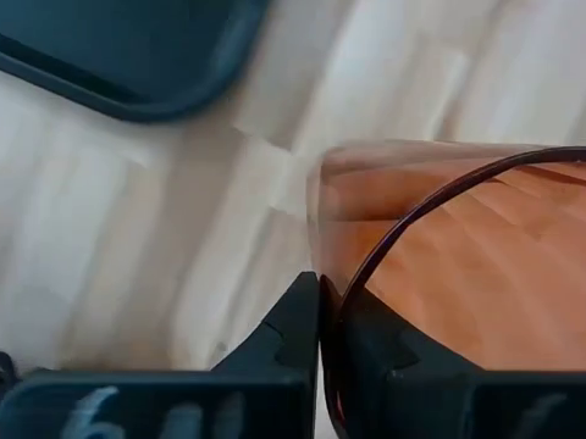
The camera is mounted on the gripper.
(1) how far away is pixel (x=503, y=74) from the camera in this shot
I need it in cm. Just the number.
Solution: 28.7
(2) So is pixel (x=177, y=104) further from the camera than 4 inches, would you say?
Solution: yes
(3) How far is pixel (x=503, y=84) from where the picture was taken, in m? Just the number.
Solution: 0.288
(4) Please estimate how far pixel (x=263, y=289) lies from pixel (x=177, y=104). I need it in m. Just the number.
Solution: 0.139
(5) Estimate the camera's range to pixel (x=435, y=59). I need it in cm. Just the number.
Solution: 28.2
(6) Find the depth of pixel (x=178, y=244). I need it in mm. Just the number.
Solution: 278
